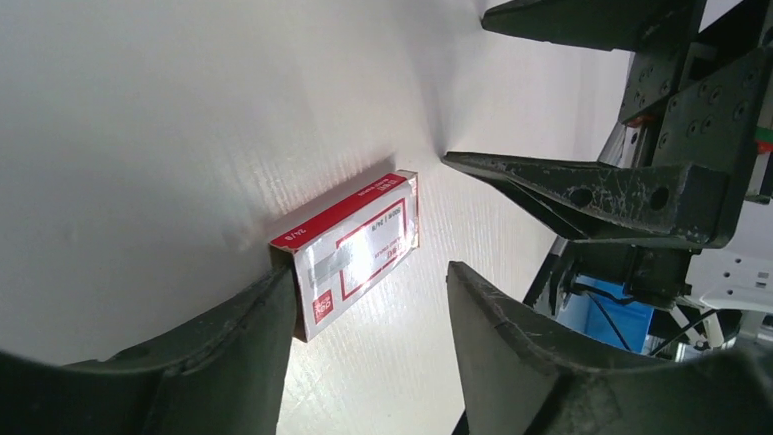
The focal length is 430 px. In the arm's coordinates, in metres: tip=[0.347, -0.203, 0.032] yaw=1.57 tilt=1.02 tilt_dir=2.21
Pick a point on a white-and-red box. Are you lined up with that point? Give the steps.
White-and-red box: pixel (353, 242)
Spot straight below the gripper: (336, 260)
Error right in the picture ~ 0.011 m
Error up in the picture ~ 0.003 m
Picture right, in the arm's axes = (cos(yaw), sin(yaw)) = (cos(1.57), sin(1.57)) = (0.001, 1.000)
Picture up, in the arm's axes = (-sin(yaw), cos(yaw)) = (-1.000, 0.001)
Move = error right * picture right + error up * picture up = 0.011 * (0.001, 1.000) + 0.003 * (-1.000, 0.001) = (-0.003, 0.011) m
New position = tip + move = (0.347, -0.203) + (-0.003, 0.011) = (0.344, -0.192) m
Distance to move = sqrt((-0.003)**2 + 0.011**2) = 0.011 m
Lined up (within 0.02 m)? 0.011 < 0.02, so yes
